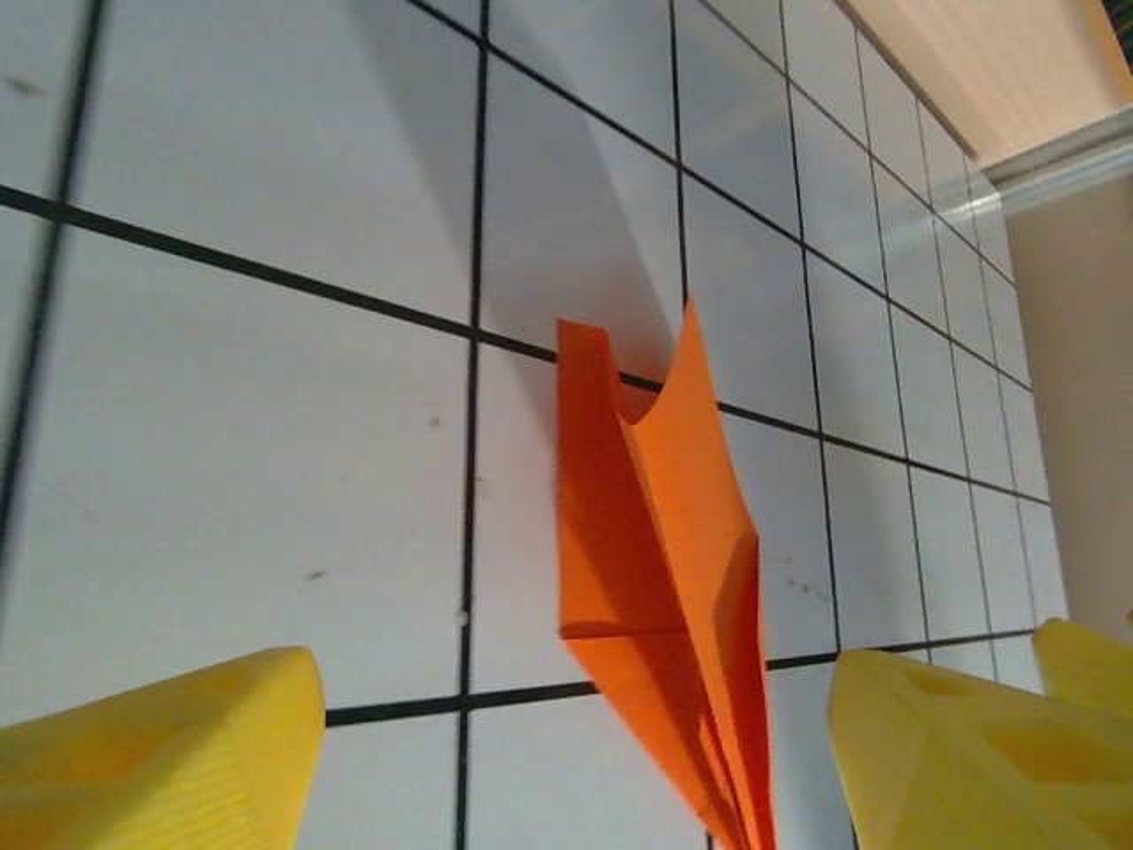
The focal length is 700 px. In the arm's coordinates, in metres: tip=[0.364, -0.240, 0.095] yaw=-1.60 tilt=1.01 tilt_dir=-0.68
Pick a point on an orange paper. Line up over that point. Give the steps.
Orange paper: at (685, 565)
Going straight down, the gripper lands at: (300, 660)
Error right in the image ≈ 0.097 m
Error up in the image ≈ 0.025 m
Image right, in the arm's axes = (cos(yaw), sin(yaw)) = (cos(-1.60), sin(-1.60)) = (-0.029, -1.000)
Image up, in the arm's axes = (-sin(yaw), cos(yaw)) = (1.000, -0.029)
Move = error right * image right + error up * image up = 0.097 * (-0.029, -1.000) + 0.025 * (1.000, -0.029) = (0.022, -0.098) m
Goal = tip + move = (0.364, -0.240) + (0.022, -0.098) = (0.386, -0.338) m
Distance to move = sqrt(0.022^2 + (-0.098)^2) = 0.100 m
Lined up already (within 0.02 m)? 0.100 >= 0.02, so no
